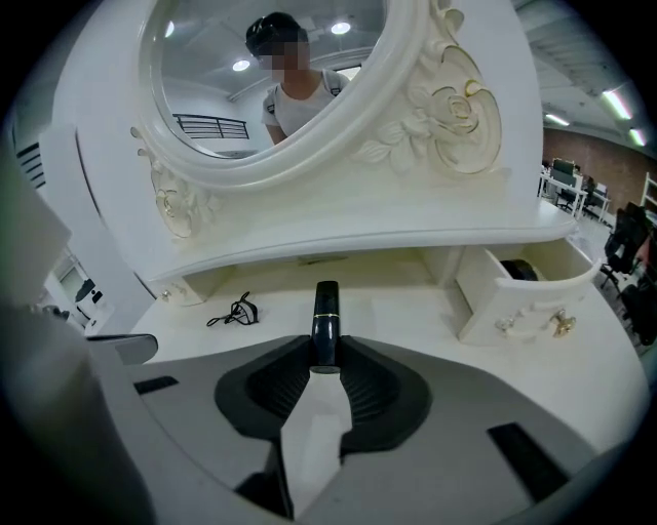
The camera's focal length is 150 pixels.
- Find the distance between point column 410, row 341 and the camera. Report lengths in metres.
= 0.125
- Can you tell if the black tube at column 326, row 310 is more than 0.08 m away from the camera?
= yes
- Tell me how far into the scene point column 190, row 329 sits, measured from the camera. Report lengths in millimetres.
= 200
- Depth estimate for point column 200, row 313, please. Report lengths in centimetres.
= 22.8
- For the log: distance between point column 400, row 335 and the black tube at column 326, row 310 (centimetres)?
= 7.9
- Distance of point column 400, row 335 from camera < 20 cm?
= yes
